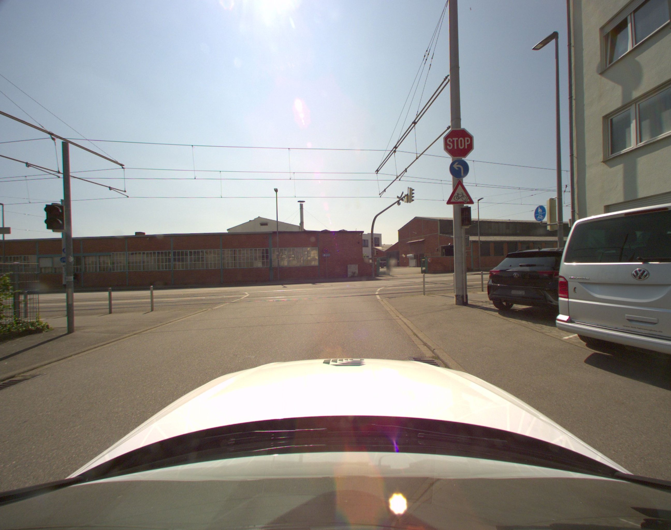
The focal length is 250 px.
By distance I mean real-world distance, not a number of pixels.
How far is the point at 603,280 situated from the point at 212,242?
28532 mm

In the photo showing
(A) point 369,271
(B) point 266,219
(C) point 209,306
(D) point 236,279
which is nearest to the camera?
(C) point 209,306

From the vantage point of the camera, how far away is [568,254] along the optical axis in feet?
11.5

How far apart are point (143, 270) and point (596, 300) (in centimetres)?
3305

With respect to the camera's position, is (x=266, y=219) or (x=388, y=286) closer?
(x=388, y=286)

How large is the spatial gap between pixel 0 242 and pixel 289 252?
31218mm

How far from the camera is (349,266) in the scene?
1090 inches

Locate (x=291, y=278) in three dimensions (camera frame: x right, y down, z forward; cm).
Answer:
(-505, 153, 2609)

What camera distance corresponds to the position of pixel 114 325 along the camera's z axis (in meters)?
6.11

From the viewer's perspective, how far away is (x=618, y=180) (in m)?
7.47

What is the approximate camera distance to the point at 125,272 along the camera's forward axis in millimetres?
26210

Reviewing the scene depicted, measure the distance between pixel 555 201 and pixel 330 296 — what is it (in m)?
9.12

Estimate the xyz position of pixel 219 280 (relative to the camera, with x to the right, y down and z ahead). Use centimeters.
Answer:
(-1257, 171, 2619)

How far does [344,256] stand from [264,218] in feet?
68.2

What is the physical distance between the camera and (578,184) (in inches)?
344

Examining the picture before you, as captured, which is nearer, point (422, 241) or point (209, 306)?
point (209, 306)

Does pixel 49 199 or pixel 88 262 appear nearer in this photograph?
pixel 49 199

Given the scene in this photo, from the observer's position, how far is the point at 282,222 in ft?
139

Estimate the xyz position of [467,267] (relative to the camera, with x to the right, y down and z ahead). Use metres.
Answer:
(16.50, 0.56, 32.50)

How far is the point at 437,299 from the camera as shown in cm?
853

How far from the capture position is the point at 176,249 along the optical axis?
25990 mm

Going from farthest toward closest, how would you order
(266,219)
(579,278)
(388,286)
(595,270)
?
(266,219), (388,286), (579,278), (595,270)

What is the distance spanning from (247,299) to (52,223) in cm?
614
